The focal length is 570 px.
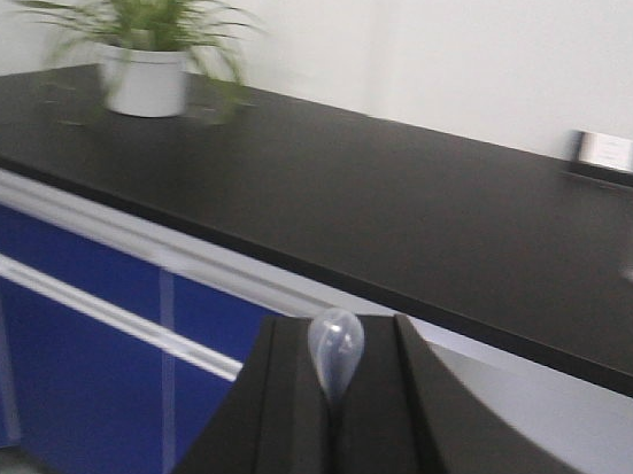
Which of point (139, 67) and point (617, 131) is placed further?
point (617, 131)

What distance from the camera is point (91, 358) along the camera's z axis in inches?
36.73

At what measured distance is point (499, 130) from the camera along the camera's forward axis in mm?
1208

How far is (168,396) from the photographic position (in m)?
0.883

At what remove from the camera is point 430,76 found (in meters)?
1.230

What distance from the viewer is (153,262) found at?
31.22 inches

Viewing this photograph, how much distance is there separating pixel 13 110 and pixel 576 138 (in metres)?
1.074

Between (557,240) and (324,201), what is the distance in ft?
1.086

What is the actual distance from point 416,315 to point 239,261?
0.232 m

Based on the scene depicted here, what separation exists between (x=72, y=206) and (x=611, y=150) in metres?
0.966

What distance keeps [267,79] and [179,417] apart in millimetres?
856

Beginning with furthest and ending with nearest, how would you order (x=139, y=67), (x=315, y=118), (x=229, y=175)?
1. (x=315, y=118)
2. (x=139, y=67)
3. (x=229, y=175)

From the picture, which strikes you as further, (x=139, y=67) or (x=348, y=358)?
(x=139, y=67)

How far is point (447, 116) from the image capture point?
124.5cm

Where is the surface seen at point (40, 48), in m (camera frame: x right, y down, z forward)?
(-0.736, -0.505, 1.521)

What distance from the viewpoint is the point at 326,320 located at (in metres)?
0.111

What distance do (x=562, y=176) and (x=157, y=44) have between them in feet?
2.597

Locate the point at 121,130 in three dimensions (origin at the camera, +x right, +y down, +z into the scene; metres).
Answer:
(-0.343, -0.189, 1.002)

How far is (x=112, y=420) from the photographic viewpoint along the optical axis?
0.969m

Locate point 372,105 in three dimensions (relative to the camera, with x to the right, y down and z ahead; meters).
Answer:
(0.133, -0.311, 1.312)

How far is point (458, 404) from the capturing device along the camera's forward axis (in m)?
0.085

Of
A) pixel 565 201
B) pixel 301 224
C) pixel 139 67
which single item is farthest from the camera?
pixel 139 67

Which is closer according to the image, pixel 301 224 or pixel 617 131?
pixel 301 224
